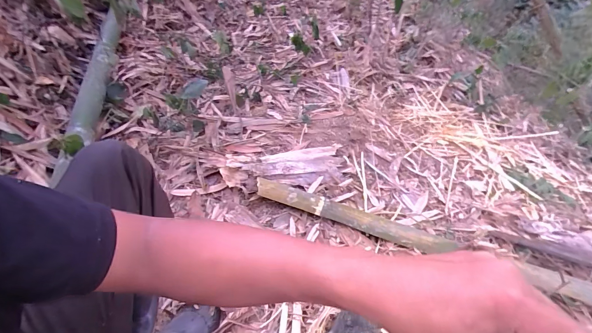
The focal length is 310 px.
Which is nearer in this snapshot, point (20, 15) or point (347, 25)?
point (20, 15)

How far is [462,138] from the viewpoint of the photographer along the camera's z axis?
135.0 cm

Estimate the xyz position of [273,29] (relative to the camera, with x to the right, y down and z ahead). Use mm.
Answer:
(-122, -742, 1675)

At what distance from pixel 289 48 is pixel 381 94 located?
20.59 inches

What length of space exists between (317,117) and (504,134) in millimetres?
860

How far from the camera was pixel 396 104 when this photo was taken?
4.819ft

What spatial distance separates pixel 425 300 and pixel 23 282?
0.965ft

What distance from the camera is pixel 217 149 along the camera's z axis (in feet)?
3.80

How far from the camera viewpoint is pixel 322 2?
75.90 inches

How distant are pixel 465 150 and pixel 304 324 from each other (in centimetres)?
103.2

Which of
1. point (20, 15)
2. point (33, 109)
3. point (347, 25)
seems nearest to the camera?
point (33, 109)

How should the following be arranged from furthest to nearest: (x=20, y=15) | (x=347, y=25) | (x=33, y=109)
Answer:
(x=347, y=25)
(x=20, y=15)
(x=33, y=109)

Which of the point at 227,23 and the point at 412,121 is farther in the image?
the point at 227,23

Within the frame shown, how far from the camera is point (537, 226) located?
40.20 inches

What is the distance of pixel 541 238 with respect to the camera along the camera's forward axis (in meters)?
0.97

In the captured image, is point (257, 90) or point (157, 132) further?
point (257, 90)

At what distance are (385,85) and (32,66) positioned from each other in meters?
1.41

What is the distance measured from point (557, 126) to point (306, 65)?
1.27 m

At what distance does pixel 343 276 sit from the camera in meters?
0.23

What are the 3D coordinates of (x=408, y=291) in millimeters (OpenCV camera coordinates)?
(74, 82, 203)

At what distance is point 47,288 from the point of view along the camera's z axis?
25.5 cm

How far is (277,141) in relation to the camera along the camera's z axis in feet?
4.00

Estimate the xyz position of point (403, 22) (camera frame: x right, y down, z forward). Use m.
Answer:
(0.664, -0.890, 1.906)
